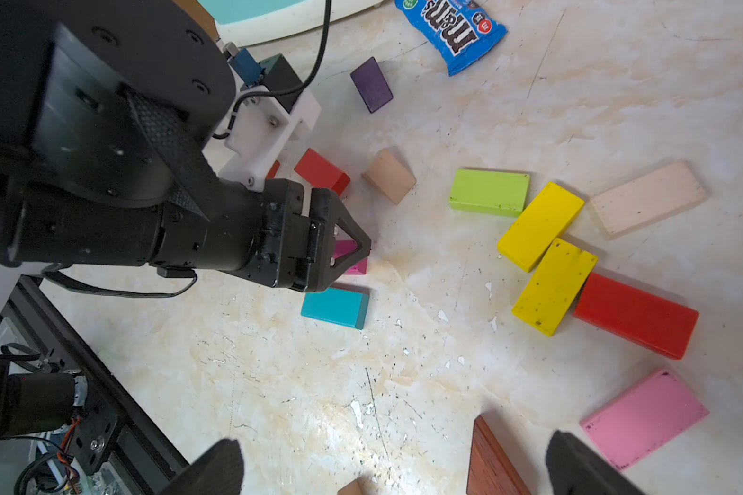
<question>will need to grip the red block @ x=652, y=321, how wide is it
A. 3.1 cm B. 1.9 cm</question>
<answer>A</answer>
<question>Tell me the width of the green block @ x=485, y=191 in the real world.
A. 1.4 cm B. 3.3 cm C. 2.2 cm D. 0.9 cm</question>
<answer>B</answer>
<question>From this vantage point, how far off is the red block @ x=652, y=321?
A. 20.0 cm B. 9.9 cm C. 40.4 cm</question>
<answer>A</answer>
<question>Pick the farther one: the purple block @ x=368, y=76 or the pink block @ x=658, y=408.
A. the purple block B. the pink block</question>
<answer>A</answer>
